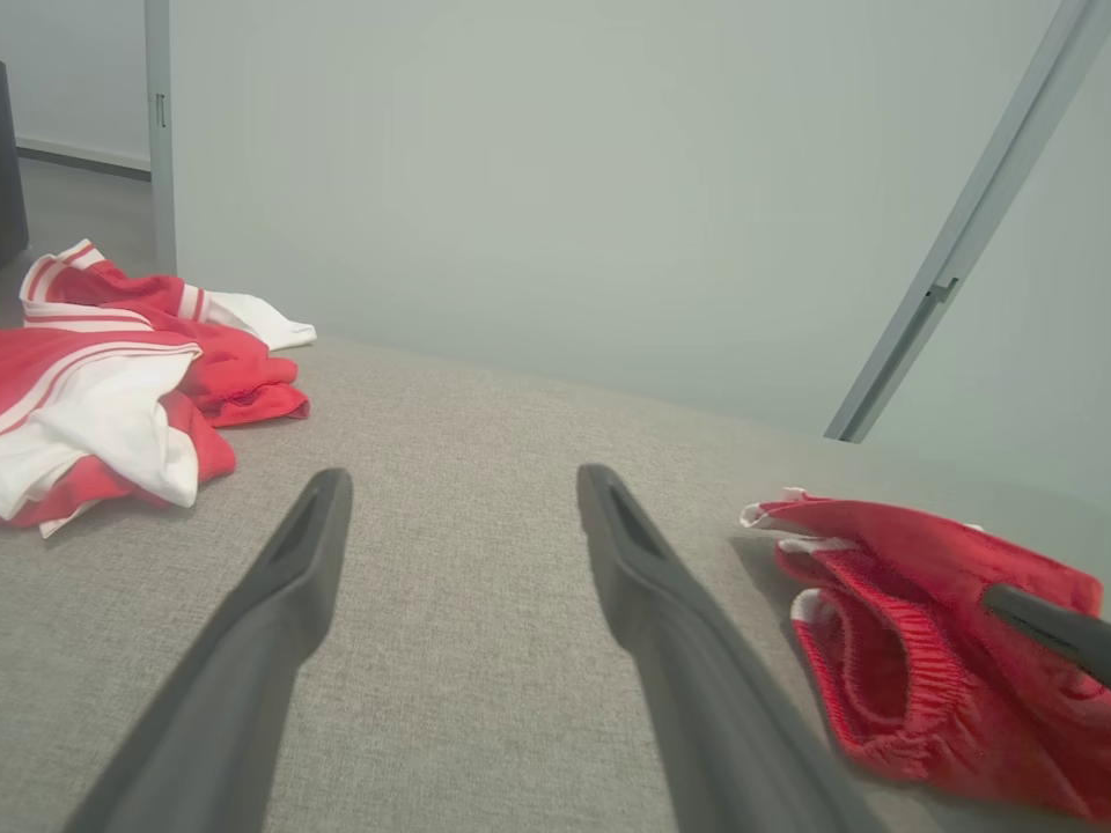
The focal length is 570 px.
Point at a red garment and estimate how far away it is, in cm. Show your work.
Position in the image: (965, 713)
Edges: (949, 790), (1011, 543)
Apparent span = sqrt((1011 - 949)^2 + (790 - 543)^2) = 255 px
Real span: about 9.6 cm
Depth = focal length * real span / apparent span = 570 * 9.6 / 255 = 21.5 cm
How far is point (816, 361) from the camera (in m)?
0.79
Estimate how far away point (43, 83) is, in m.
2.31
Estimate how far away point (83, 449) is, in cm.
24.7
